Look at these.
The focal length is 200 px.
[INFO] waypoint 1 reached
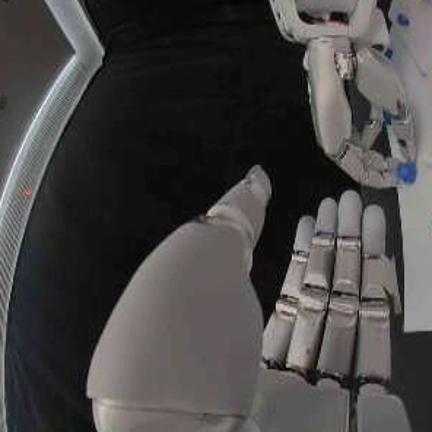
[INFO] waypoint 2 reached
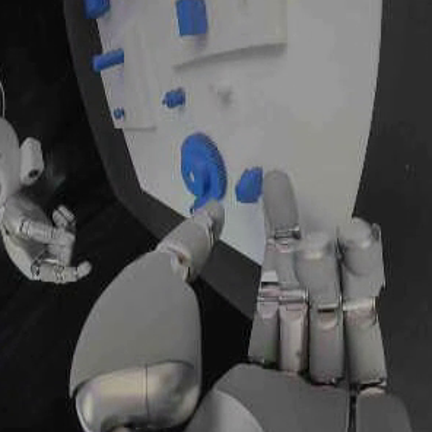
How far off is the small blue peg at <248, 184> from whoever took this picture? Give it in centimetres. 15 centimeters
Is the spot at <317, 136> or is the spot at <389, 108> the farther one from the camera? the spot at <317, 136>
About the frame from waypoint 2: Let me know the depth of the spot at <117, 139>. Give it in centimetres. 44 centimeters
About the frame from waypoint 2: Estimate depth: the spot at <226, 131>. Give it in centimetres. 17 centimeters
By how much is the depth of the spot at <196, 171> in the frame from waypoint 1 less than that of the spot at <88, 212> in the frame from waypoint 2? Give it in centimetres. 42 centimeters
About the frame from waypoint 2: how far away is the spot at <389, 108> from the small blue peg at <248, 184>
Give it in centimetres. 10 centimeters
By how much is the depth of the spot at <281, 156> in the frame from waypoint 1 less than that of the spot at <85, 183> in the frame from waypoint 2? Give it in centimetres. 41 centimeters
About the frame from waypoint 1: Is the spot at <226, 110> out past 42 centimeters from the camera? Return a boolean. true
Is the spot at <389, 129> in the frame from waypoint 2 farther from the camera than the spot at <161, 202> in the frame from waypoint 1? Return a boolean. false
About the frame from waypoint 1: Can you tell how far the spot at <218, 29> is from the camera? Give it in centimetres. 117 centimeters
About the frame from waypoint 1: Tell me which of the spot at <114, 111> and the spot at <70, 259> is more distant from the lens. the spot at <114, 111>
